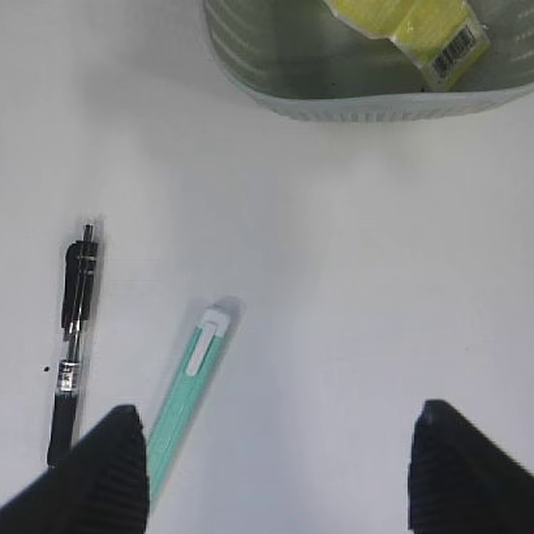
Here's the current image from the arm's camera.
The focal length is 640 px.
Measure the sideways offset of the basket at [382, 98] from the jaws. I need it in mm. Right 41 millimetres
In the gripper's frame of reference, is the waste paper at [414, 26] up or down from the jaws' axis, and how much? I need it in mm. Up 60 millimetres
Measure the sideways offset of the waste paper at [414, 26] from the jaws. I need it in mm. Right 71 millimetres
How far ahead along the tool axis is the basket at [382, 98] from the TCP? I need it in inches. 5.3 inches
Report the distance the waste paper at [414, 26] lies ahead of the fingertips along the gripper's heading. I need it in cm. 22.2 centimetres
